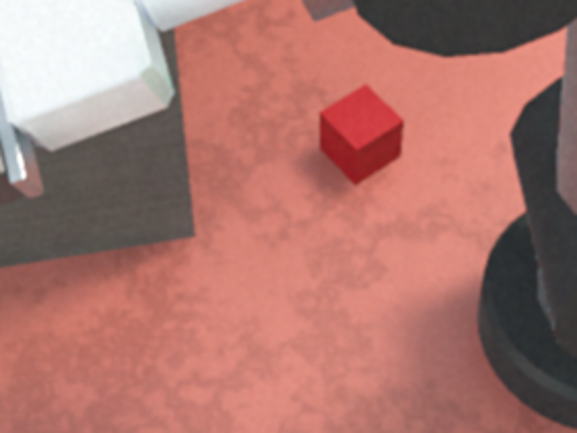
Prompt: Does the spot at pixel (211, 91) appear closer to the camera than the spot at pixel (50, 421) in this picture?
Response: nope

Prompt: What is the depth value of the block at (361, 135)? Use a full sentence.
Response: Relative to the camera, the block at (361, 135) sits at a depth of 85.1 centimeters.

Prompt: How far from the camera would you say the spot at pixel (507, 174) is? Use a full sentence.
Response: The camera sees the spot at pixel (507, 174) at a depth of 87.6 centimeters.

Prompt: Tell me by how much the spot at pixel (510, 250) is farther from the camera than the spot at pixel (561, 289). Use a full sentence.
Response: The difference in camera distance, the spot at pixel (510, 250) minus the spot at pixel (561, 289), is 10.8 centimeters.

Prompt: What depth would a depth sensor at the camera report for the spot at pixel (547, 355)? Use a full sentence.
Response: Measured from the camera, the spot at pixel (547, 355) is 76.9 centimeters away.

Prompt: What depth does the camera see the spot at pixel (505, 64) at? Use a full sentence.
Response: Relative to the camera, the spot at pixel (505, 64) sits at a depth of 92.1 centimeters.

